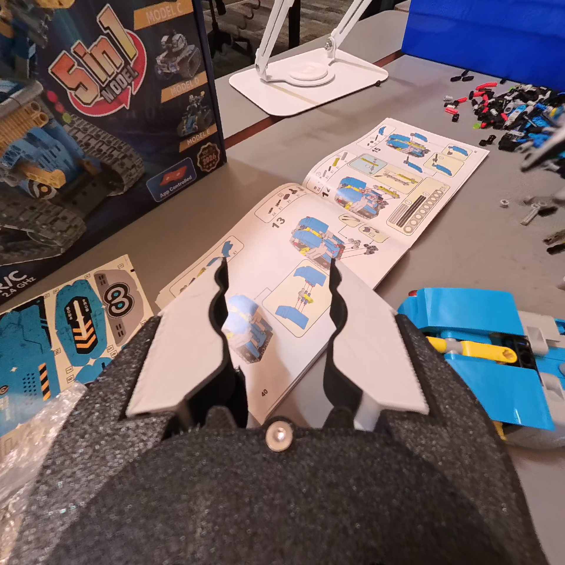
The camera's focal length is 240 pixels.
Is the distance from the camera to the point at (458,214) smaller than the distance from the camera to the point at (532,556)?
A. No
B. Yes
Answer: A. No
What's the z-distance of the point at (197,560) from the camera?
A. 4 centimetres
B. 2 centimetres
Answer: A. 4 centimetres
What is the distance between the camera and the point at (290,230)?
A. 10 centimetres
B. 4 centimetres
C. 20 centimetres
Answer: C. 20 centimetres
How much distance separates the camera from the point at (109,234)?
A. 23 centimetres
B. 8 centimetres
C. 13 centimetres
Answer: A. 23 centimetres
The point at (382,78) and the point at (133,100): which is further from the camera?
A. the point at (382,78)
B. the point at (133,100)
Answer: A. the point at (382,78)
